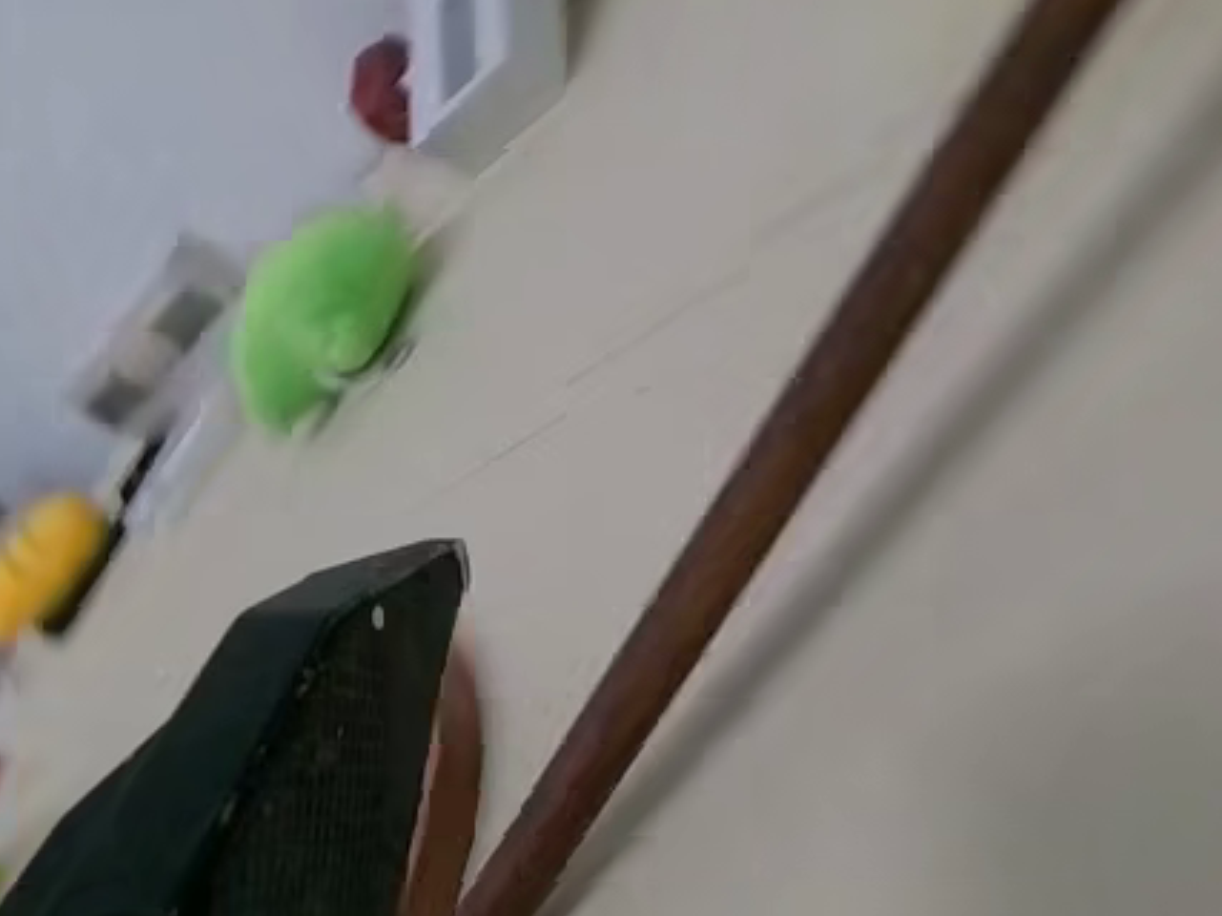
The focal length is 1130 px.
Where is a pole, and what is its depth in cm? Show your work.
Pixel: (839, 373)
Edges: (799, 361), (862, 401)
Apparent size = √((862 − 799)² + (401 − 361)²) = 75 px
Physical size ≈ 1.1 cm
Distance from the camera = focal length × physical size ÷ apparent size = 1130 × 1.1 ÷ 75 = 16.6 cm
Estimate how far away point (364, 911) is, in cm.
7.7
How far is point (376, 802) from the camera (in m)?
0.080
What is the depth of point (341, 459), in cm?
44.1
